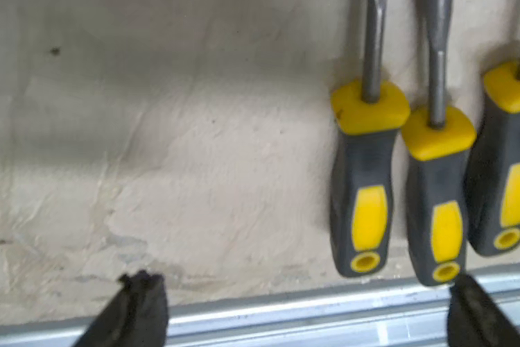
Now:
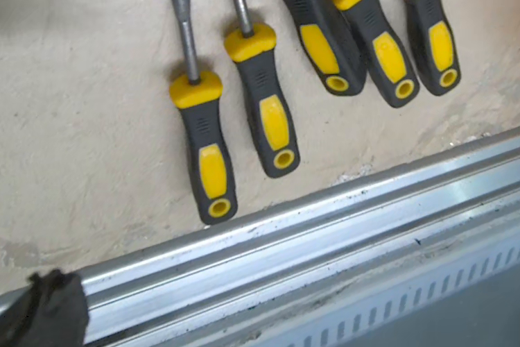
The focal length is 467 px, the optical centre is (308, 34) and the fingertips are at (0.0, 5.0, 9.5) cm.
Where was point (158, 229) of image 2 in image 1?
[313, 274]
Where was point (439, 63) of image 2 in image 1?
out of view
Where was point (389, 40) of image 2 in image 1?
out of view
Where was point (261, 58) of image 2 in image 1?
out of view
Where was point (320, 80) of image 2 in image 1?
out of view
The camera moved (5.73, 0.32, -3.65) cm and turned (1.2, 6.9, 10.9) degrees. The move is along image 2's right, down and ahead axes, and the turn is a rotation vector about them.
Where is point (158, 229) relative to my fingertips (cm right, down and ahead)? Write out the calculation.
Match in image 1: (313, 274)
Lens distortion: small
With the camera's turn undone = (313, 274) rotated by (-1.2, -6.9, -10.9) degrees = (304, 286)
Parallax in x = 304 - 158 = 146 px
Pixels from centre = 304 - 308 = -4 px
Depth = (focal length * move right - pixels from centre * move ahead) / parallax = (467 * 5.73 - (-4) * (-3.65)) / 146 = (2675.91 - 14.6) / 146 = 2661.31 / 146 = 18.2 cm
Right of the camera: about -5.9 cm
Down from the camera: about 7.2 cm
Offset = (right, down, depth) - fingertips = (-5.9, 7.2, 18.2) - (0.0, 5.0, 9.5) = (-5.9, 2.2, 8.7) cm
Between the fingers? no
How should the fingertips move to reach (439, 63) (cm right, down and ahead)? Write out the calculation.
Match in image 1: out of view, so can't triangulate
Depth: about 18.0 cm
Right of the camera = (x - centre x) * depth / focal length = (439 - 308) * 18.0 / 467 = 5.0 cm
Down from the camera = (y - centre y) * depth / focal length = (63 - 34) * 18.0 / 467 = 1.1 cm
Offset = (right, down, depth) - fingertips = (5.0, 1.1, 18.0) - (0.0, 5.0, 9.5) = (5.0, -3.9, 8.5) cm
Between the fingers? no
